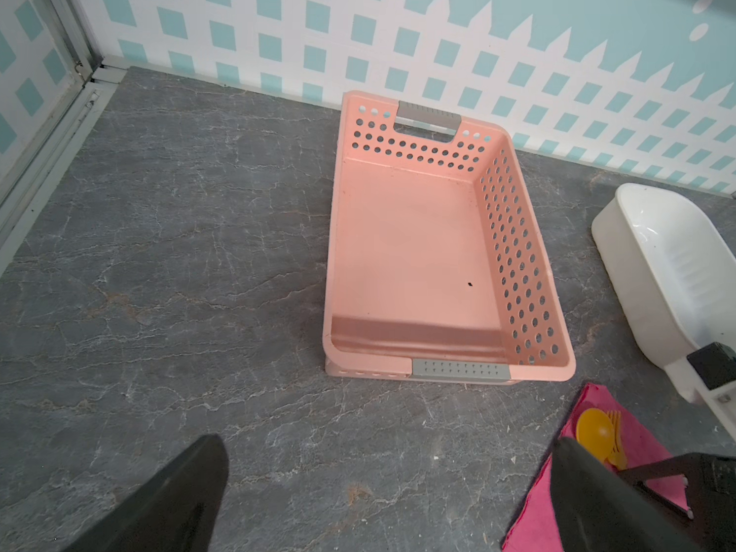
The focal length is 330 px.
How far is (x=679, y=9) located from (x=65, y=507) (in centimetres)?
79.1

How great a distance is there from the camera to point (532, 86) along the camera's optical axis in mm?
490

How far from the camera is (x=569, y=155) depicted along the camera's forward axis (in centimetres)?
59.2

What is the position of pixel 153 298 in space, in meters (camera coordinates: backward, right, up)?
(-0.308, -0.192, -0.018)

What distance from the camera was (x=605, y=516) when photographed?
69mm

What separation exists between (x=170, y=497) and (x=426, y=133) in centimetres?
42.9

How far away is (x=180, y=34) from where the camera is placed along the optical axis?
1.454 feet

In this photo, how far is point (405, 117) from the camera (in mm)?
392

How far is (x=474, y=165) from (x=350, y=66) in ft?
0.74

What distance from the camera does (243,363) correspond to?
29.8 centimetres

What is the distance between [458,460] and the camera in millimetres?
295

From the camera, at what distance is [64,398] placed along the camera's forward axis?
0.26 m

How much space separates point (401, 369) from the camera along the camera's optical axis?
0.778ft

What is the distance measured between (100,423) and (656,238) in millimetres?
708

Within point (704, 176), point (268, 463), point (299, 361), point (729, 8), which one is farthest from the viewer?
point (704, 176)

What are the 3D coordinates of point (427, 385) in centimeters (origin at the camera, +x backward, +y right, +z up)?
(-32.1, 5.9, -9.9)

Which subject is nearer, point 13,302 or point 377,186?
point 13,302

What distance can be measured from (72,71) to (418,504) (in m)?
0.63

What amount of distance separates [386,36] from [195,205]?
32.4cm

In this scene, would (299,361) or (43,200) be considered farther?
(43,200)

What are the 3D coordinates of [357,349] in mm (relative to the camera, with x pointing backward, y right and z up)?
(-320, -9, -65)

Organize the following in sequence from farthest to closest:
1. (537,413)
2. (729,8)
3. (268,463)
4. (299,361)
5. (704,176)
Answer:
1. (704,176)
2. (729,8)
3. (537,413)
4. (299,361)
5. (268,463)
